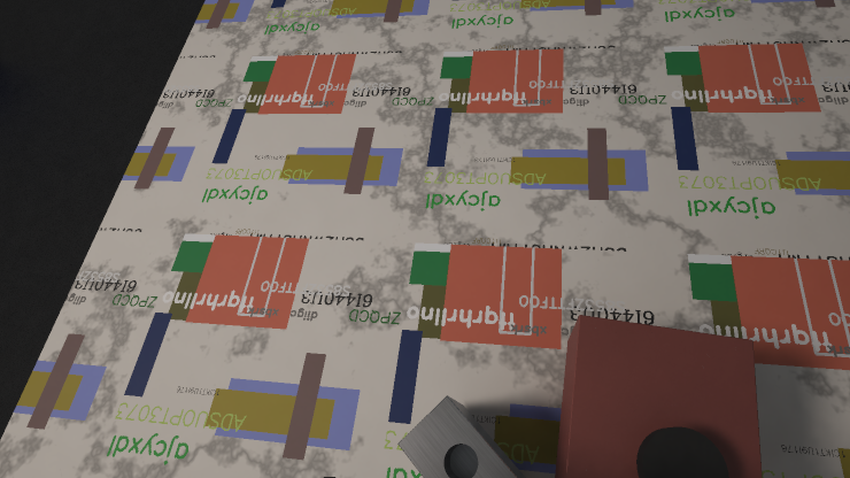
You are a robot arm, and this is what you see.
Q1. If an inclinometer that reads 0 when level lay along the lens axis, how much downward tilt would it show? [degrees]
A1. 63 degrees

